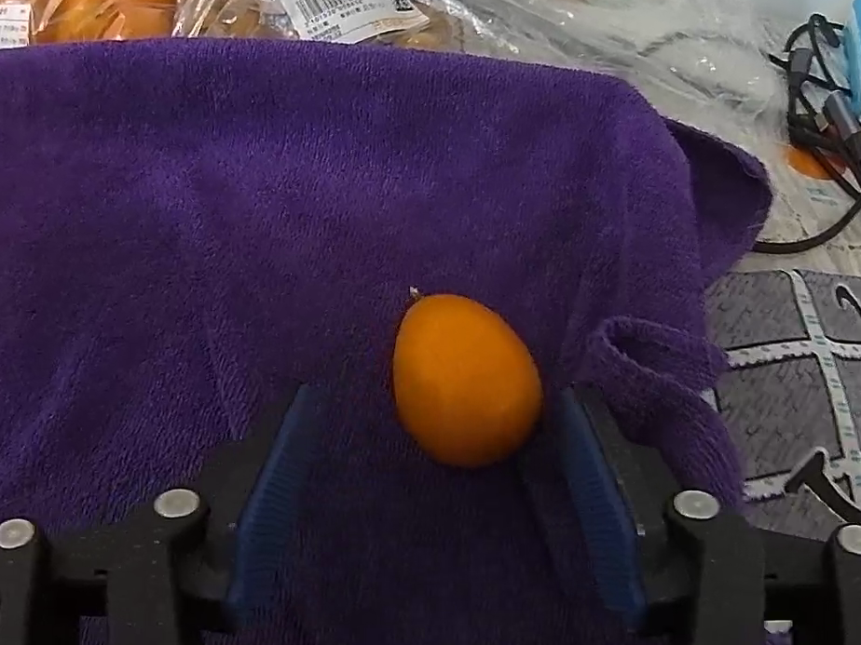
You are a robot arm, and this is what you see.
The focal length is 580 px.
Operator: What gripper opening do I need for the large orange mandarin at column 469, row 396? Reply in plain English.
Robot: I'd estimate 3.2 cm.
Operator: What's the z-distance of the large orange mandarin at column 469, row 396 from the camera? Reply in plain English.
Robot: Maybe 11.4 cm.
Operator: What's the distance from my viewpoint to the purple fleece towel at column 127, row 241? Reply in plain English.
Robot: 15.9 cm from the camera.
